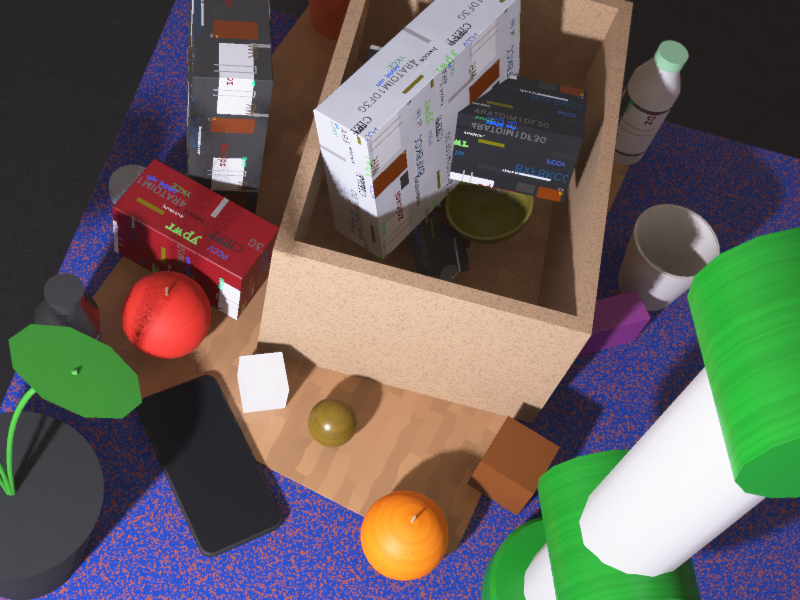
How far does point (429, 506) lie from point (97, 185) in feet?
1.48

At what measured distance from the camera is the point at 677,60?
3.710ft

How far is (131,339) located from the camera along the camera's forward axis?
3.286ft

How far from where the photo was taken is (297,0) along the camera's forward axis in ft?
7.01

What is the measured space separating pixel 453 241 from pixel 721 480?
0.48 metres

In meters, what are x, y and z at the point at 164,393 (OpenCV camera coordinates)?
(-0.203, 0.081, 1.012)

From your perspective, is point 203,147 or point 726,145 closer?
point 203,147

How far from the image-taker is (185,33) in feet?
4.05

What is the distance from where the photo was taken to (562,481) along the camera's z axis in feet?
2.80

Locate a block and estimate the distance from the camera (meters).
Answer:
(616, 321), 1.092 meters

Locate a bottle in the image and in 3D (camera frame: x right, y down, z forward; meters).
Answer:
[648, 101], at (0.247, -0.197, 1.163)

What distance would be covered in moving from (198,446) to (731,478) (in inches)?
19.30

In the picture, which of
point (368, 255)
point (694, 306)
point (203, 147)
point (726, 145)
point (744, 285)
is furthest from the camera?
point (726, 145)

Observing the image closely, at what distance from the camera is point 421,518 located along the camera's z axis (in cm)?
93.5

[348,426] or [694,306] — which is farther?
[348,426]

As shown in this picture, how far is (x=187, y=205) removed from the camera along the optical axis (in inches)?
40.77

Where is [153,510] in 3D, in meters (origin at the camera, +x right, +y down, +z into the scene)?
(-0.204, 0.174, 0.969)

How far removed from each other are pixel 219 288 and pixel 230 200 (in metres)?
0.10

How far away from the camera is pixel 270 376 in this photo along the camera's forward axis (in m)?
1.01
